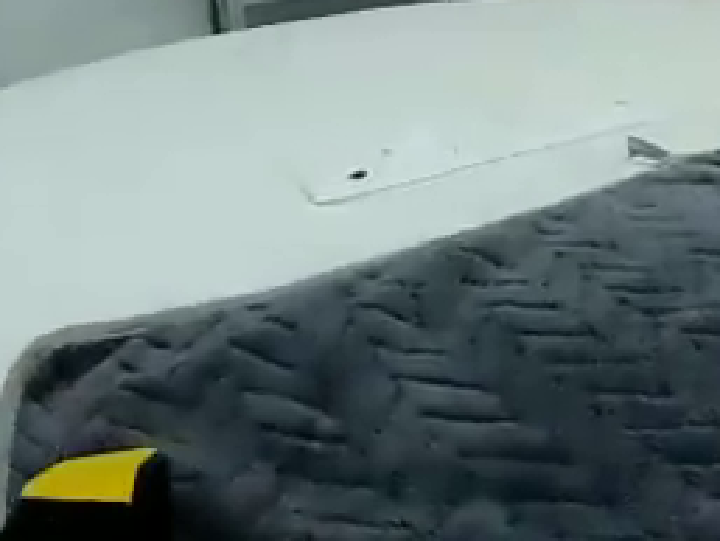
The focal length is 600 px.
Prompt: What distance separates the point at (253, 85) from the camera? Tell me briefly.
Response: Close to 54.4 cm.

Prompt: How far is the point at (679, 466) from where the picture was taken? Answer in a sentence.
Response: I'd say 14.4 cm.

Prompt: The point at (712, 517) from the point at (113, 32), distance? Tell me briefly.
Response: Estimated: 257.8 cm.

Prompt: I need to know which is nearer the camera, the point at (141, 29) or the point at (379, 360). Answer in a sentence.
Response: I'd say the point at (379, 360).

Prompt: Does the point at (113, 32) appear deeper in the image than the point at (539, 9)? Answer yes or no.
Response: Yes.

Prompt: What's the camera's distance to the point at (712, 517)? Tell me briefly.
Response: About 12.8 cm.

